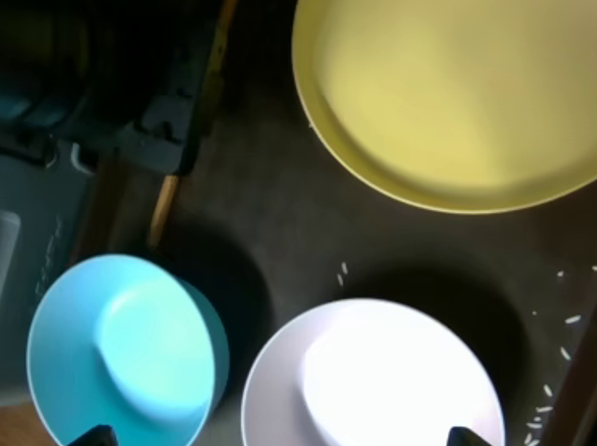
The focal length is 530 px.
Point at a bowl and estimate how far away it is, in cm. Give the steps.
Position in the image: (127, 336)
Opposite edges: (34, 318), (212, 407)
Size in the image = sqrt((212 - 34)**2 + (407 - 318)**2) = 199 px
True size ~ 11.5 cm
Depth = focal length * true size / size in the image = 530 * 11.5 / 199 = 30.6 cm
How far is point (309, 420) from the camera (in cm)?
28.1
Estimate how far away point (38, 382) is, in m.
0.31
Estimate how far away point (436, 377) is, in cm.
26.1
